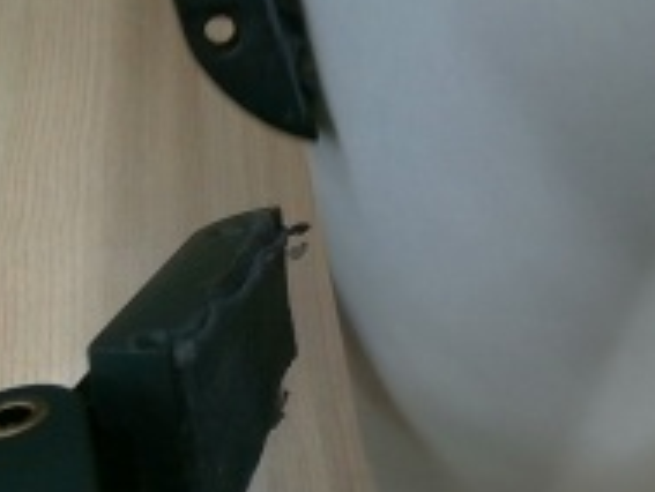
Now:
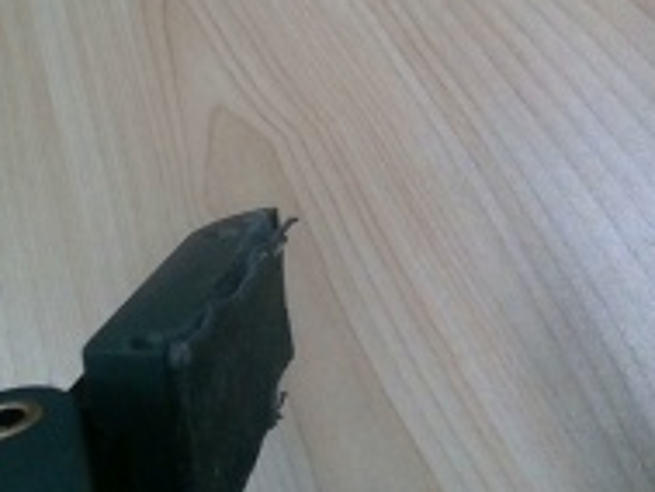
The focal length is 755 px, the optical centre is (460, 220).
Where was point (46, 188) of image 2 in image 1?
[176, 188]
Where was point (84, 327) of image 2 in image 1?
hidden
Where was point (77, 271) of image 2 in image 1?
hidden
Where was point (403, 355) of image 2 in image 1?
out of view
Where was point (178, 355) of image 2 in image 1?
on the gripper
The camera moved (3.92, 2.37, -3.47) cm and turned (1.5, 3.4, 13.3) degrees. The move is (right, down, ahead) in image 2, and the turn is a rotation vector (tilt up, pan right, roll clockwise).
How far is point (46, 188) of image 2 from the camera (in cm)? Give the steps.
Same point in image 1: (176, 188)
Lens distortion: small
Corrected for the turn = (176, 188) rotated by (-1.5, -3.4, -13.3) degrees = (126, 280)
Disparity in y = 280 - 188 = 92 px
Pixels from centre = 280 - 220 = 60 px
Depth = (focal length × move down - pixels from centre × move ahead) / disparity = (755 × 2.37 - 60 × (-3.47)) / 92 = (1789.35 - (-208.2)) / 92 = 1997.55 / 92 = 21.7 cm
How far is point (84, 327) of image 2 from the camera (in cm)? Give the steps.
Same point in image 1: hidden, so can't triangulate
Estimated depth ≈ 19.0 cm
